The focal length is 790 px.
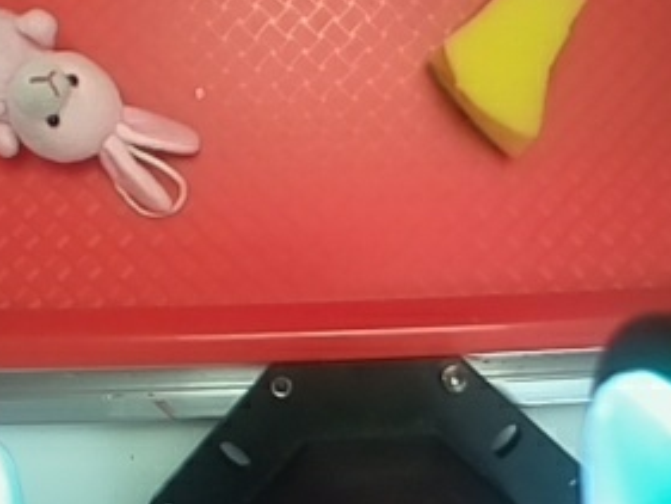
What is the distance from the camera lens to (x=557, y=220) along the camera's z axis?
0.288m

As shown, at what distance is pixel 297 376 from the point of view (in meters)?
0.276

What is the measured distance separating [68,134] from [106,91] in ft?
0.063

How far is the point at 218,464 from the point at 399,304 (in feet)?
0.271

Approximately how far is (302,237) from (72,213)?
0.270 feet

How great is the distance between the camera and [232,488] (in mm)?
272

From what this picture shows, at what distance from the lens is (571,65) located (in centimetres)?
28.5

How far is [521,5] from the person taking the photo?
25.5 cm

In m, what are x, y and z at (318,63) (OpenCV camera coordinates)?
(-0.006, -0.067, 0.279)

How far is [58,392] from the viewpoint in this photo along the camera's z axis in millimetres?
288

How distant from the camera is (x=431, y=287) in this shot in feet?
0.943

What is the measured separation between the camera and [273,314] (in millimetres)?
281

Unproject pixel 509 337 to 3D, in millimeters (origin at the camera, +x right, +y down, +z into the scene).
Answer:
(60, 30, 278)

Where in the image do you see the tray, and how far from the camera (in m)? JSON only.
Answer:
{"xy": [299, 318], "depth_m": 0.280}

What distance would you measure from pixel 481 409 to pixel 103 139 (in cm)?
15.9
